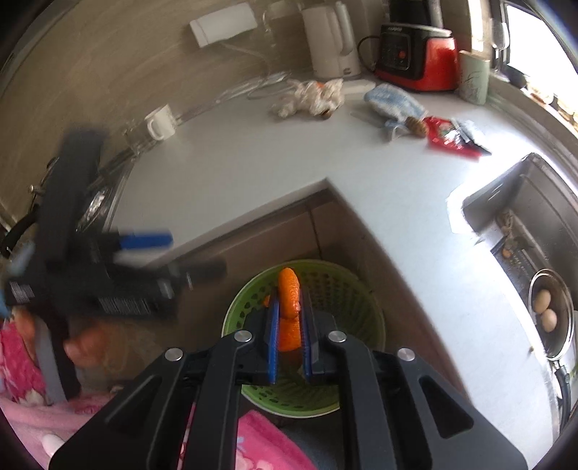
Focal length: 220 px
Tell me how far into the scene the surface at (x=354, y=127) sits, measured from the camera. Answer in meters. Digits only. 0.336
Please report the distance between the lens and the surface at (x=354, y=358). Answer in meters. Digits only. 0.063
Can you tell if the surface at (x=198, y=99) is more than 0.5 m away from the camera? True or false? true
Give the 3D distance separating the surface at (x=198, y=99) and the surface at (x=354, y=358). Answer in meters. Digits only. 0.801
